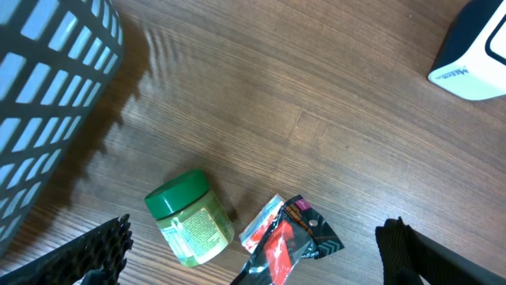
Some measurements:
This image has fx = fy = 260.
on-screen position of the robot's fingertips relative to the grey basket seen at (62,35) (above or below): below
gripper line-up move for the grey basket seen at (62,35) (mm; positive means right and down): [-113, -63]
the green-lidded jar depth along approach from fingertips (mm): 122
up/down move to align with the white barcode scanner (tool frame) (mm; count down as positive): -15
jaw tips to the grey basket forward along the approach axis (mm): 92
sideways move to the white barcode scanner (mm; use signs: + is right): 255
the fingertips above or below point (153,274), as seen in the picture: above
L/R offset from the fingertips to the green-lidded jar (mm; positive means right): -66
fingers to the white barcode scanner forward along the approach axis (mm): 237
